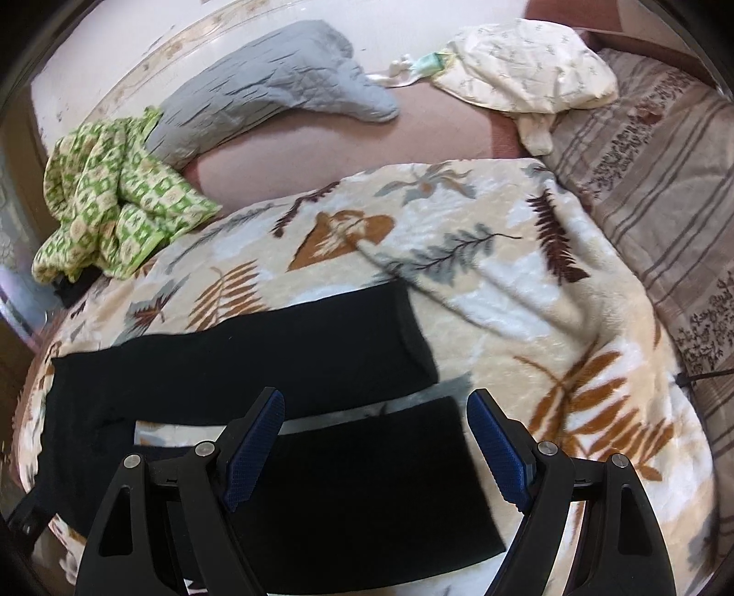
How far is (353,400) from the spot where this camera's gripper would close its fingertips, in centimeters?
7.2

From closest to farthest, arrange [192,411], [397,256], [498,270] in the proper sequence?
[192,411] → [498,270] → [397,256]

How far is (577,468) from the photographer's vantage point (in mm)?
61

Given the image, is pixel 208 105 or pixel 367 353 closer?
pixel 367 353

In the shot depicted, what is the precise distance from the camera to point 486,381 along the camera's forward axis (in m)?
0.19

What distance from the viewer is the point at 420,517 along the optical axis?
125 mm

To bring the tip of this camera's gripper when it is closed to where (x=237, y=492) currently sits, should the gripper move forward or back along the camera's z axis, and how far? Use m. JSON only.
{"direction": "back", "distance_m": 0.066}

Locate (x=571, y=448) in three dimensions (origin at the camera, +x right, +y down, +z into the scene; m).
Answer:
(0.121, 0.081, 0.127)

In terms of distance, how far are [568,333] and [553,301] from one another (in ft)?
0.10

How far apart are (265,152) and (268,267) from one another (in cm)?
31.5

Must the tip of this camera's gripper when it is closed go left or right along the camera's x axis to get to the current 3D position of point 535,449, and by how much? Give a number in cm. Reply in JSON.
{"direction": "right", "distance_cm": 4.9}

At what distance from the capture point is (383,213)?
36.7cm

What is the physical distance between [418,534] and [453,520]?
0.068 ft

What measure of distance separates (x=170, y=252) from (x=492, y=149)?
25.65 inches

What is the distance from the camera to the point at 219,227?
18.29 inches

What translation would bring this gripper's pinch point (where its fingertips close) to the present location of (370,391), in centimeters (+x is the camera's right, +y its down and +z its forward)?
(-0.3, 1.7, 6.7)

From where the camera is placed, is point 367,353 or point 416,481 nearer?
point 416,481

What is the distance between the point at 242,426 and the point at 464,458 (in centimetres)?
12.4

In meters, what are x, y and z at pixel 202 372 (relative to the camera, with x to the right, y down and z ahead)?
(-0.157, 0.052, 0.222)

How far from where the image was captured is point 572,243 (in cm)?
22.9

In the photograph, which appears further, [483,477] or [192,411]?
[192,411]

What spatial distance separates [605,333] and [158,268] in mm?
620

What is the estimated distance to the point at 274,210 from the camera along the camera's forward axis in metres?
0.45

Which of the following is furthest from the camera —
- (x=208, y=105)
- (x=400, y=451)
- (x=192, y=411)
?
(x=208, y=105)

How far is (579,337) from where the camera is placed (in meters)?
0.18

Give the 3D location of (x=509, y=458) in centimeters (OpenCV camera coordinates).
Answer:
(4.2, 4.4, 7.2)

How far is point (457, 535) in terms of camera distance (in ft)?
0.37
